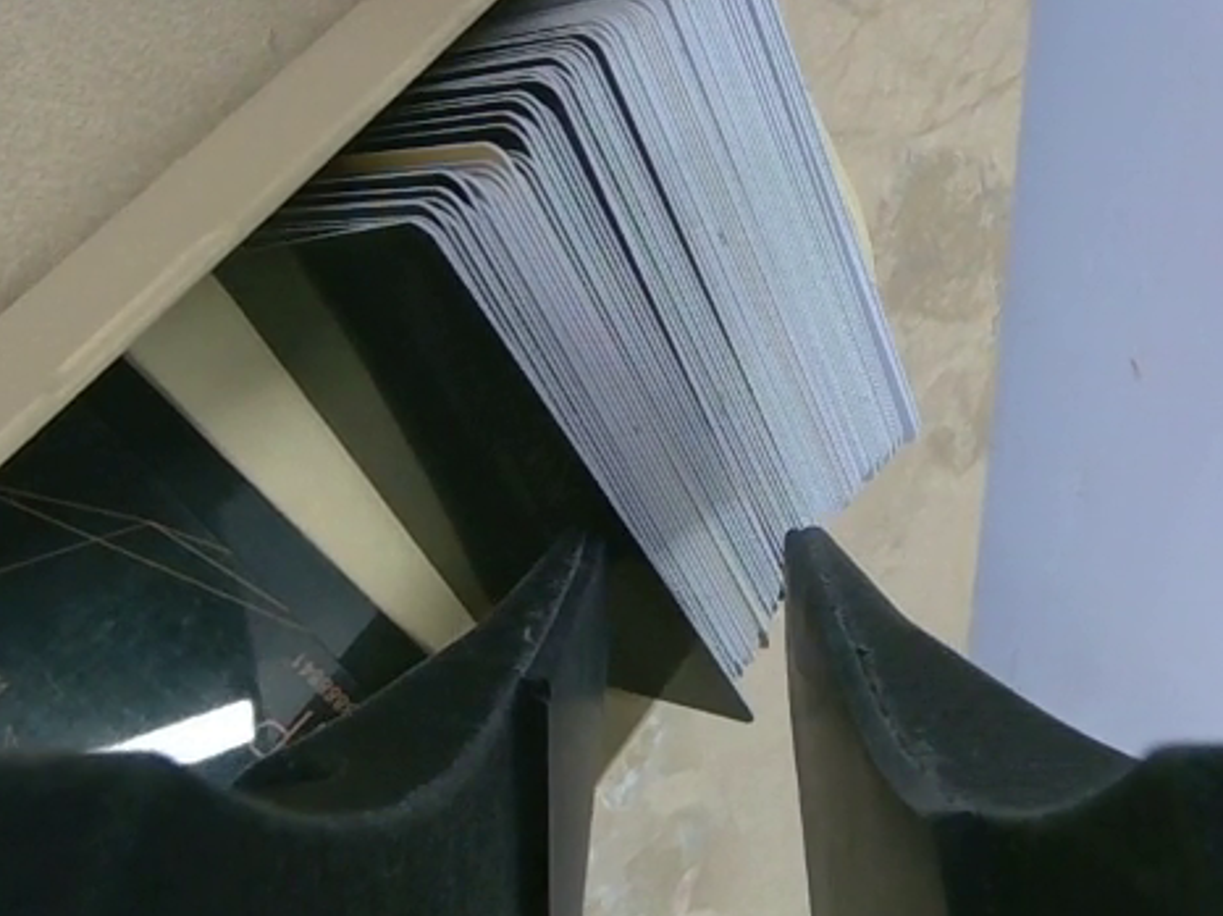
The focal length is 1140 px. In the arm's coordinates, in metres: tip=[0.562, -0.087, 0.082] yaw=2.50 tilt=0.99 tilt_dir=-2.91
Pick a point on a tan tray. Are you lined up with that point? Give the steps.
Tan tray: at (132, 300)
Spot straight below the gripper: (657, 536)
Error right in the image ≈ -0.057 m
Error up in the image ≈ 0.034 m
Image right, in the arm's axes = (cos(yaw), sin(yaw)) = (cos(2.50), sin(2.50)) = (-0.801, 0.598)
Image up, in the arm's axes = (-sin(yaw), cos(yaw)) = (-0.598, -0.801)
Move = error right · image right + error up · image up = -0.057 · (-0.801, 0.598) + 0.034 · (-0.598, -0.801) = (0.025, -0.061) m
Target = tip + move = (0.562, -0.087) + (0.025, -0.061) = (0.587, -0.148) m
Distance to move = √(0.025² + (-0.061)²) = 0.066 m
Lined up (within 0.02 m)? 0.066 ≥ 0.02, so no
